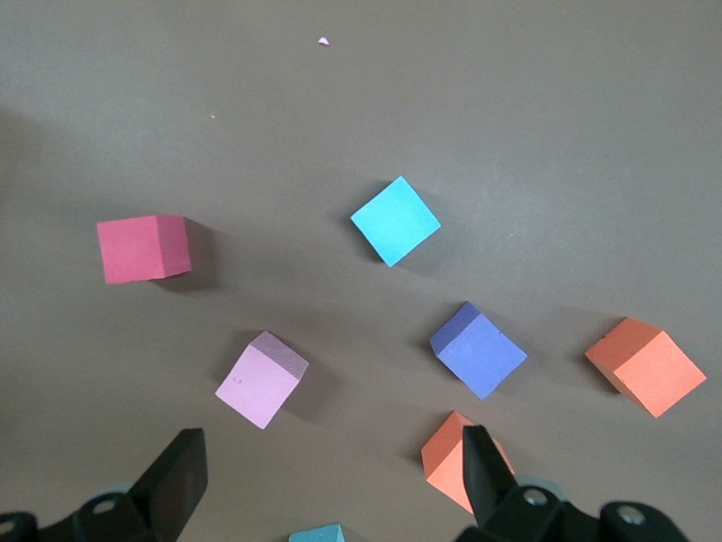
Q: If someone said the camera shows the pink block at (143, 247) on the gripper's right, would you agree or disagree?
A: disagree
Q: If I tell a helper to swap the light blue block at (395, 220) with the pink block at (143, 247), in which direction would they carry the light blue block at (395, 220) across the image, left or right?
A: left
Q: Ranked by vertical place in the image, with rank 1 nearest the top edge, which of the purple block at (269, 369) or the light blue block at (395, 220) has the higher-numbered rank?
A: the purple block
Q: Turn this picture upside down. Is the purple block at (269, 369) then on the right or left of the red block at (637, 356)?
A: right
Q: If someone said the red block at (637, 356) is to the right of the light blue block at (395, 220) in this photo, would they be wrong?
A: no
Q: Treated as a south-up map, would the purple block at (269, 369) lie to the north of the pink block at (143, 247)?
A: yes
